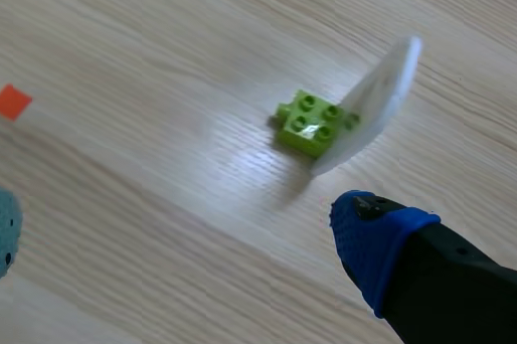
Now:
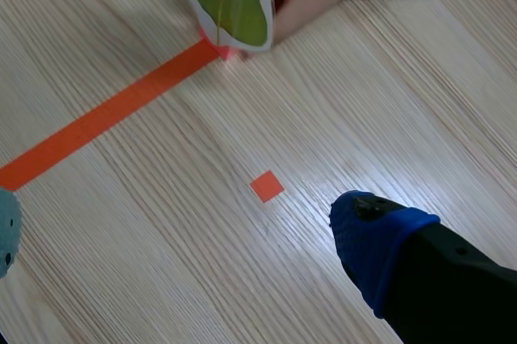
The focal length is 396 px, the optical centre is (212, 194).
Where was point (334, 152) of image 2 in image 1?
[85, 43]
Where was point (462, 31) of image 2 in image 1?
out of view
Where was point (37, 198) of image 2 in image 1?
out of view
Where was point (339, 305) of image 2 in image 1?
[145, 202]
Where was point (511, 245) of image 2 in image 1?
[314, 72]
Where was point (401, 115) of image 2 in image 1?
out of view
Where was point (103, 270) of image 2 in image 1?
out of view
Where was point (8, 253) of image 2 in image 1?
on the gripper
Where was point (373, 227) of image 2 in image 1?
on the gripper
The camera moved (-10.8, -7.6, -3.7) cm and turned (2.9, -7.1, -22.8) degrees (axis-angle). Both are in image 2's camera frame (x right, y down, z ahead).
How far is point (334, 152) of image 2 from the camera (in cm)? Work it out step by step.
In image 1: (85, 43)
Lens distortion: small
With the camera's turn undone = (85, 43) rotated by (-2.9, 7.1, 22.8) degrees = (199, 42)
Parallax in x = 199 - 334 = -135 px
Pixels from centre = 199 - 212 = -13 px
Depth = (focal length * move right - pixels from centre * move ahead) / parallax = (396 * (-10.8) - (-13) * (-3.7)) / (-135) = (-4276.8 - 48.1) / (-135) = -4324.9 / (-135) = 32.0 cm
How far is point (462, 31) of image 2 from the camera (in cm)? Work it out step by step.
In image 1: out of view, so can't triangulate
Depth by eye ~ 35.7 cm
